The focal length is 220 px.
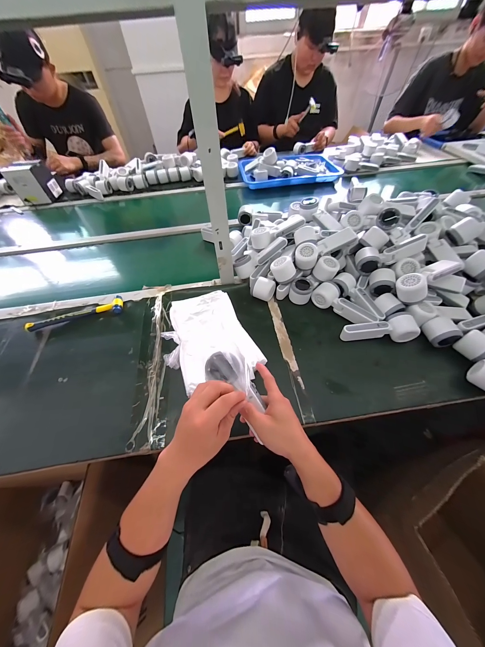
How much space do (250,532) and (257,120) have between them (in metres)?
2.166

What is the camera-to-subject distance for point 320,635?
0.865ft

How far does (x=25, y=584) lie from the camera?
65.6 cm

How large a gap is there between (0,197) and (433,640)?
193.4cm

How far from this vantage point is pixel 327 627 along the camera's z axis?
10.95 inches

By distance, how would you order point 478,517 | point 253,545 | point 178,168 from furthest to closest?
1. point 178,168
2. point 478,517
3. point 253,545

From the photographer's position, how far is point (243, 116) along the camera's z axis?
4.609 feet

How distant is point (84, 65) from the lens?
5.497ft

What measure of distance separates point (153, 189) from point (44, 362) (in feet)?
3.201

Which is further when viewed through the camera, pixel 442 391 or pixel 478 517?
pixel 478 517

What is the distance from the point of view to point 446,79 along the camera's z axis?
4.263 feet

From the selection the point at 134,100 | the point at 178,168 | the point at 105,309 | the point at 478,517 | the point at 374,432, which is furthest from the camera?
the point at 134,100

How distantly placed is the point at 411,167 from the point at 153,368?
1499mm

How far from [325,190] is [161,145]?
1809 millimetres

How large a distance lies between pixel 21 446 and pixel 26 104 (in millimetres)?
1644

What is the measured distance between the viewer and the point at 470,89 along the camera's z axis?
1273 millimetres

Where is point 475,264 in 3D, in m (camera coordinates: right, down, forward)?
(0.580, -0.146, 0.547)

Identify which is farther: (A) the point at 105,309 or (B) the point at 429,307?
(A) the point at 105,309

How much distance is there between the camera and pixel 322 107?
4.744 ft

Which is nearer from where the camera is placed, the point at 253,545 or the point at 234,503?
the point at 253,545

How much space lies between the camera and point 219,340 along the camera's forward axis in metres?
0.493

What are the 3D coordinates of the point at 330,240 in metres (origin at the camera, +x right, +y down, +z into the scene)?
(0.237, -0.222, 0.591)

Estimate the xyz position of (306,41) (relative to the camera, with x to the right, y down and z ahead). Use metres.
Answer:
(0.339, -1.503, 1.172)
